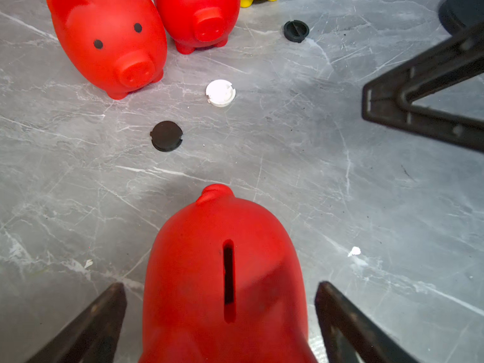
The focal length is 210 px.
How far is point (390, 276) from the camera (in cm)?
19.7
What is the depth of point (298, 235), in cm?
20.9
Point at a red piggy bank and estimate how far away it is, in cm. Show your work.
Pixel: (106, 19)
Opposite edges: (63, 49), (160, 19)
Size in the image = √((160 − 63)² + (49 − 19)²) = 102 px
Real size ≈ 9.3 cm
Distance from the camera = focal length × real size ÷ size in the image = 210 × 9.3 ÷ 102 = 19.1 cm
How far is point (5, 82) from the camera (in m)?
0.27
